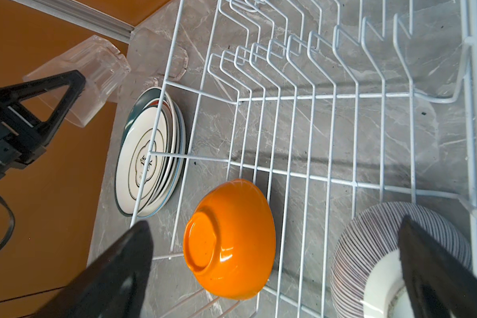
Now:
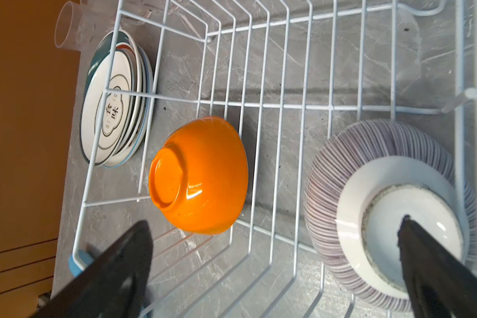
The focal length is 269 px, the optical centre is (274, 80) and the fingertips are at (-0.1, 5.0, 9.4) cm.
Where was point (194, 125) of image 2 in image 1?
[225, 188]
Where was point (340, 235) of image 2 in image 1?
out of view
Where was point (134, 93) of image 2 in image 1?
[168, 153]
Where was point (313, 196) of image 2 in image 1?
[341, 279]
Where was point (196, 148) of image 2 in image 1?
[228, 212]
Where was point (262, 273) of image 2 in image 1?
out of view
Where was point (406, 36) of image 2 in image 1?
[424, 120]
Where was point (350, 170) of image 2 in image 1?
[375, 257]
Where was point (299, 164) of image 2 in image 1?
[325, 234]
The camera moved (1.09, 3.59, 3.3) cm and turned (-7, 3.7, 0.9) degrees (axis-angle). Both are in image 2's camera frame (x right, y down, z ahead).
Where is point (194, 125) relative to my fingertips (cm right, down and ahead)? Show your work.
Match in image 1: (225, 188)
Lens distortion: small, but non-square pixels can throw off triangulation
Depth ≈ 28.4 cm
Right of the camera ≈ -8.5 cm
Down from the camera ≈ 4.4 cm
Offset = (right, down, depth) − fingertips = (-8.5, 4.4, 28.4) − (-0.1, 5.0, 9.4) = (-8.4, -0.6, 19.0) cm
Between the fingers? no
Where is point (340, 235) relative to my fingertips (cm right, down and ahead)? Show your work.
Match in image 1: out of view, so can't triangulate
Depth ≈ 15.4 cm
Right of the camera ≈ 3.8 cm
Down from the camera ≈ 8.3 cm
Offset = (right, down, depth) − fingertips = (3.8, 8.3, 15.4) − (-0.1, 5.0, 9.4) = (3.9, 3.3, 6.0) cm
Between the fingers? no
